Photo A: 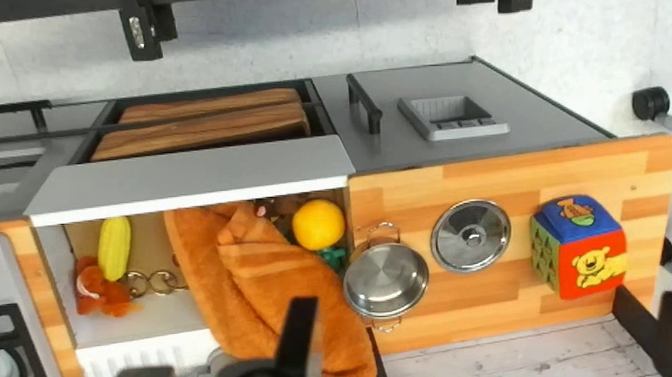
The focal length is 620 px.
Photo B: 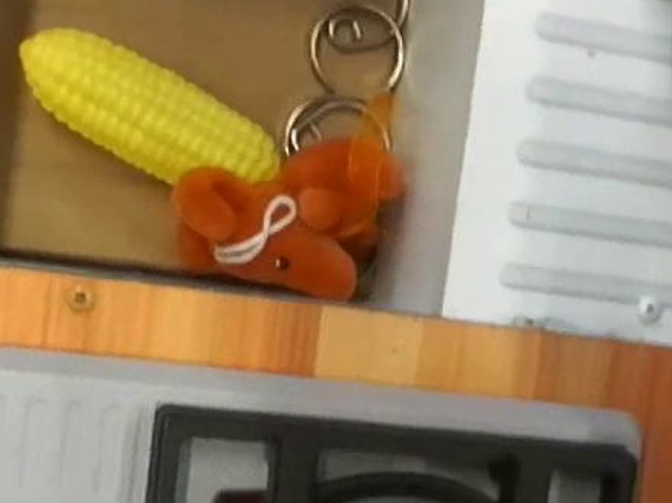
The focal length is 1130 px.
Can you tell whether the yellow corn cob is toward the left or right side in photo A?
left
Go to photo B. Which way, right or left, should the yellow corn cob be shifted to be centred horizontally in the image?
right
